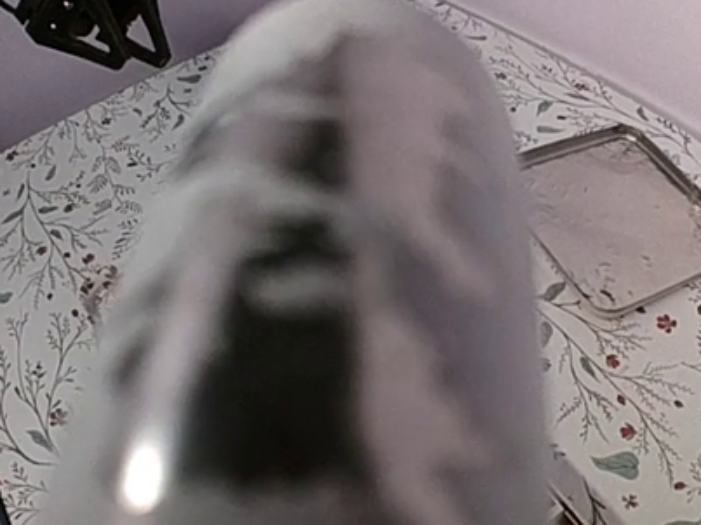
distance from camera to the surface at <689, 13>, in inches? About 19.7 in
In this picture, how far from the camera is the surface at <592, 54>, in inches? About 25.0 in
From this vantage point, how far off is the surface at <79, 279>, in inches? About 18.8 in
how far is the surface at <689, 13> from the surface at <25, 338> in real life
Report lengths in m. About 0.697 m
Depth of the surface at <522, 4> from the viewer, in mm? About 682 mm
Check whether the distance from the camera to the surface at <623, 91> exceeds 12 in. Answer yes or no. Yes
